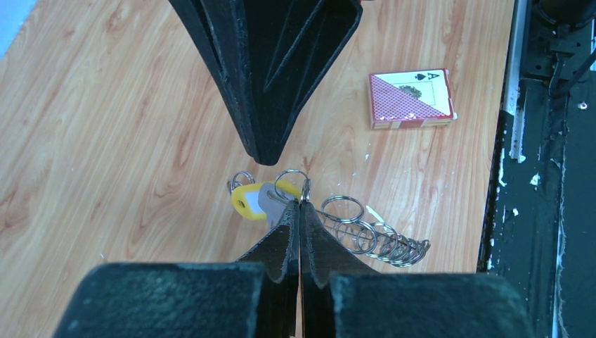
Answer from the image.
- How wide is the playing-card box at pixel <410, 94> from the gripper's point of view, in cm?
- That'd be about 9.1 centimetres.
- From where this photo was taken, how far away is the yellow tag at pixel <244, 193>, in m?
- About 0.171 metres from the camera.
